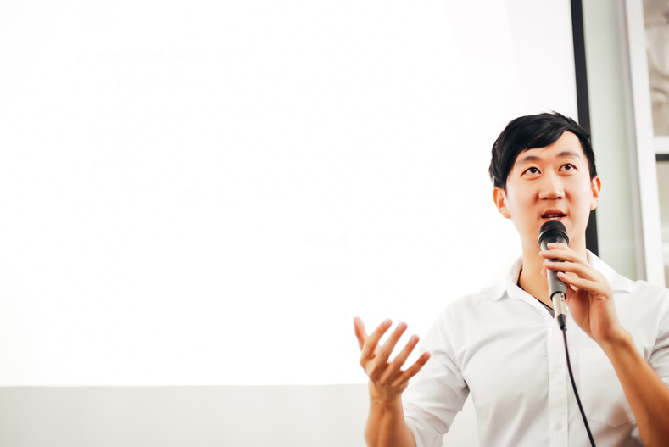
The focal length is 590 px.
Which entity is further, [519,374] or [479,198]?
[479,198]

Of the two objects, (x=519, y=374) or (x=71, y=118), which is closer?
(x=519, y=374)

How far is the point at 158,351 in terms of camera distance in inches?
78.3

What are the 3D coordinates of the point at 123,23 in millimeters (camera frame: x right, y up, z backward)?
(-771, 732, -2189)

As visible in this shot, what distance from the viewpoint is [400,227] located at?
6.62ft

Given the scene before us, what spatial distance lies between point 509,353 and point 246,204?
1093 mm

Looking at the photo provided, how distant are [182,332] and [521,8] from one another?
1.66 m

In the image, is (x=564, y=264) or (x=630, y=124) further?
(x=630, y=124)

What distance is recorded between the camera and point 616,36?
2.25 m

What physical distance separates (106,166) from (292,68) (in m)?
0.74

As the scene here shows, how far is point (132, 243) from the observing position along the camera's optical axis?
6.75ft

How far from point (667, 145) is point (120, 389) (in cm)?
214

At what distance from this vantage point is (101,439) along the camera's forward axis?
1970 millimetres

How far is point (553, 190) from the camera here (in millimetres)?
1284

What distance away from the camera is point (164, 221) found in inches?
81.3

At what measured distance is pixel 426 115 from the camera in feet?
6.83

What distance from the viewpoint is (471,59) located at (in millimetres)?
2106

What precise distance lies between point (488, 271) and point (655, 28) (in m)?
1.23

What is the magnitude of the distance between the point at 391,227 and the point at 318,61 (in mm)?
664

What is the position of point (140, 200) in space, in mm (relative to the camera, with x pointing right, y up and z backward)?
(-674, 80, -2082)

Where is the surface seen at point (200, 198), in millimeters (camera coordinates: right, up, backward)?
(-465, 89, -2077)
